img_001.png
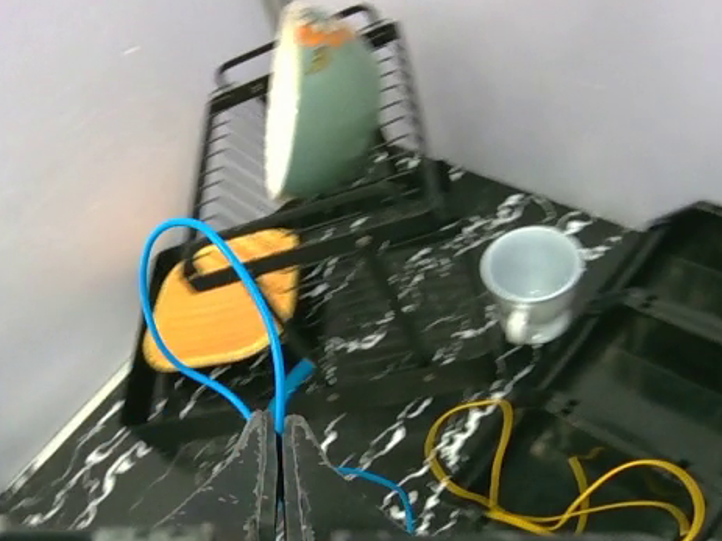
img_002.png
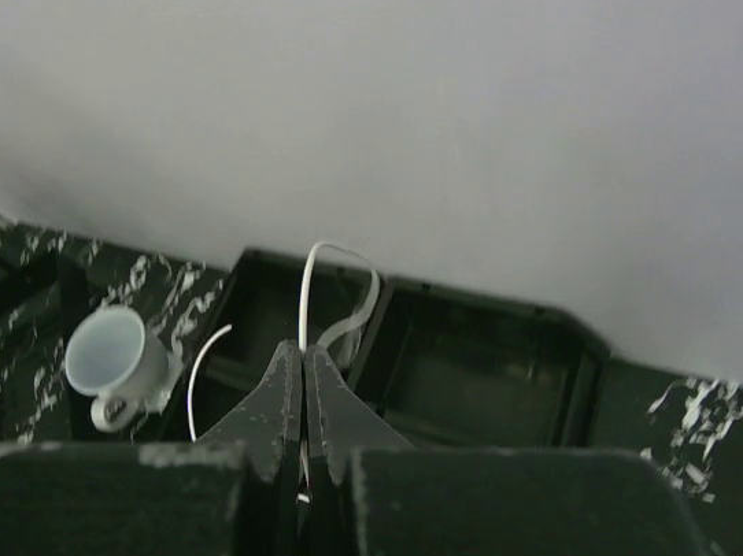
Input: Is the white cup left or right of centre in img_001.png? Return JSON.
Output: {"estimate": "right"}
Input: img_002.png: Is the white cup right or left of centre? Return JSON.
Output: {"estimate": "left"}
